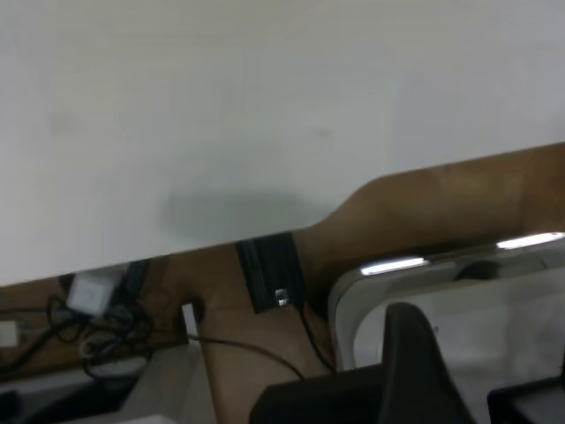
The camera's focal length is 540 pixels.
the surface at 375,115 depth from viewpoint	37.8 cm
sensor-to-surface at 370,41 distance	37.4 cm
the surface at 375,115 to the surface at 204,301 straight line	81.6 cm
